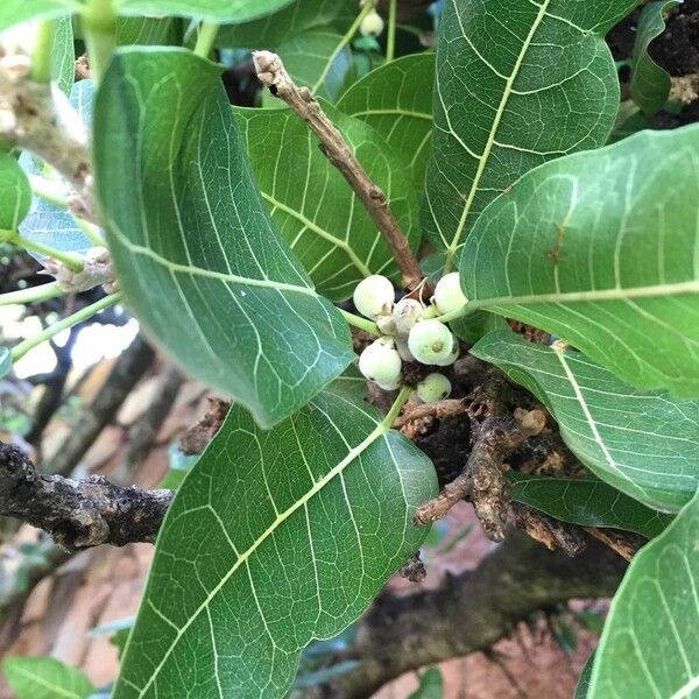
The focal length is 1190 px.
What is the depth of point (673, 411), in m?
0.285
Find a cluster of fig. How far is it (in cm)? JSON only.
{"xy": [409, 333], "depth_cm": 31.2}
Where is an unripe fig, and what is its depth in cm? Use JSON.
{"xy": [431, 343], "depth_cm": 30.1}
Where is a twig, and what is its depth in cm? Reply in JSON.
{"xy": [339, 159], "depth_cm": 30.4}
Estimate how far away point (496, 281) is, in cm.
26.8
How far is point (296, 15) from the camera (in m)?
0.429
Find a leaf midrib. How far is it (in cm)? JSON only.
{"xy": [265, 537], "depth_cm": 28.7}
